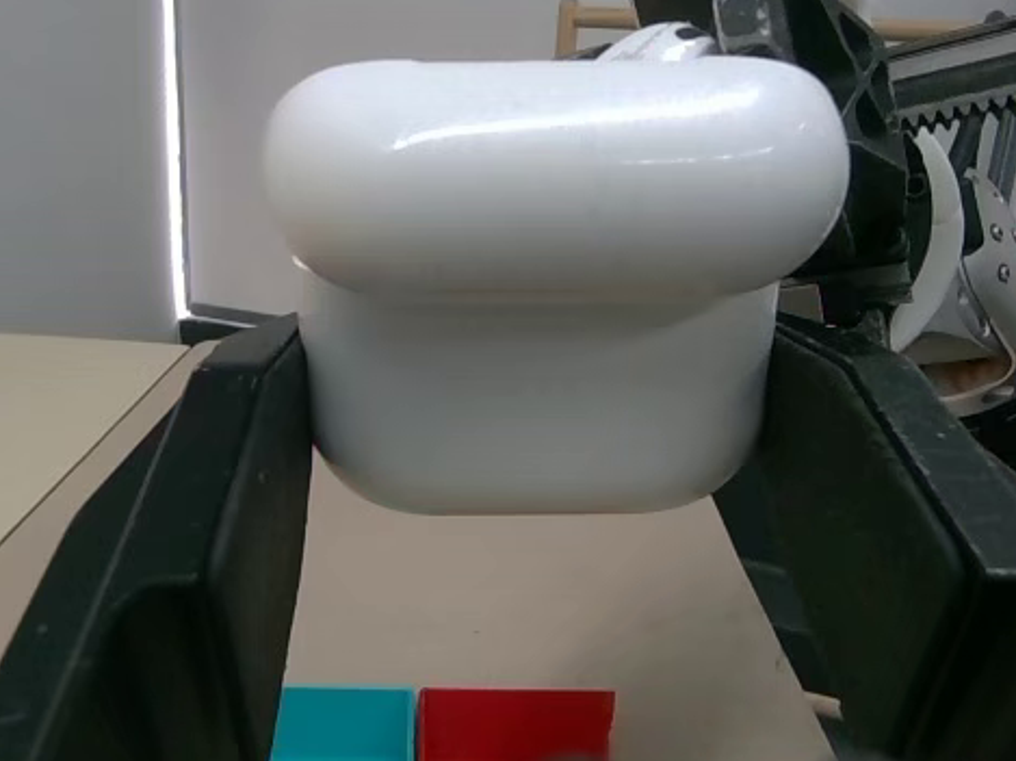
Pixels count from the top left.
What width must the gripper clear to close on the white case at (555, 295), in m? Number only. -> 0.046
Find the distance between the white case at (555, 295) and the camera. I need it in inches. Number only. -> 3.1
